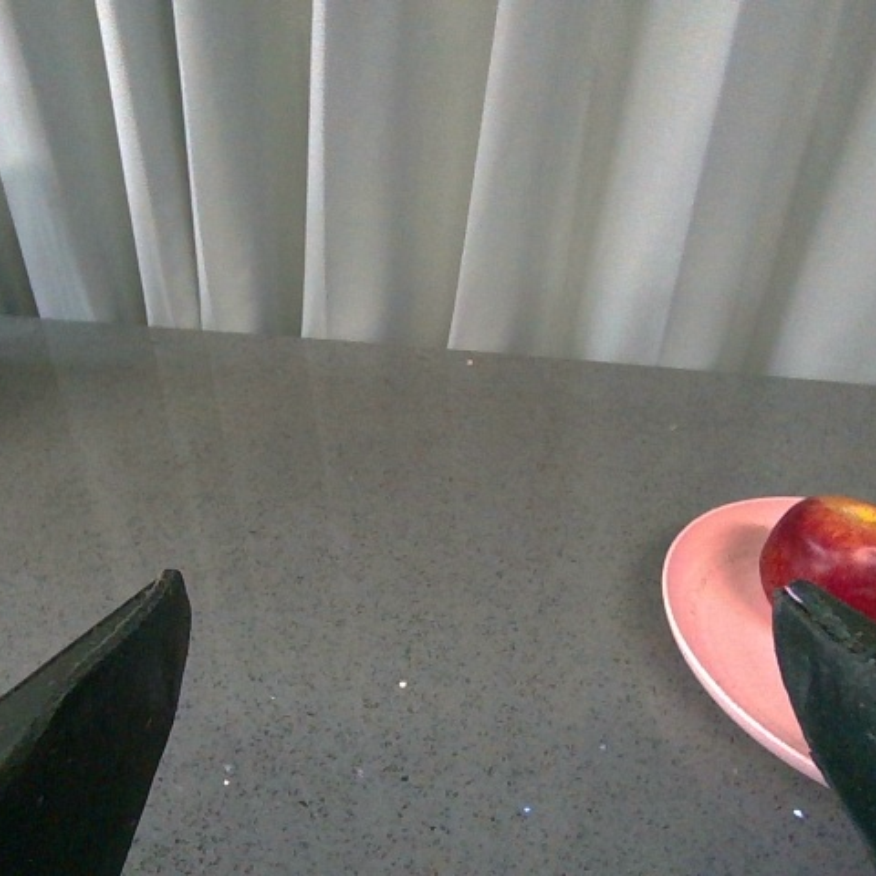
Q1. What is the depth gap between the gripper fingertips and the apple @ [849, 546], along the approach direction only?
1: 22.7 cm 2: 38.7 cm
A1. 1

Q2. What direction, left or right, puts the gripper in line with the plate @ [714, 601]?
1: left 2: right
A2. 2

Q3. Robot self-check: advance 10 cm in gripper direction; still short of the plate @ [714, 601]?
1: No 2: Yes
A3. 2

